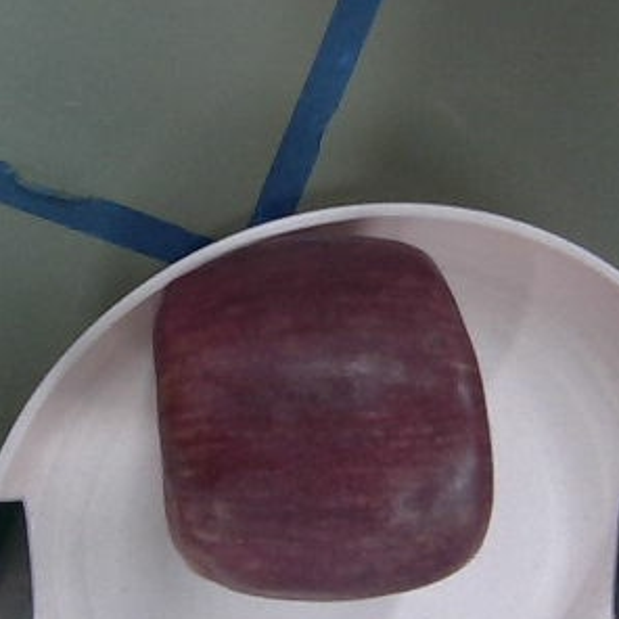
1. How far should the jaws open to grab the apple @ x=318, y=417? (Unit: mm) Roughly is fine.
60
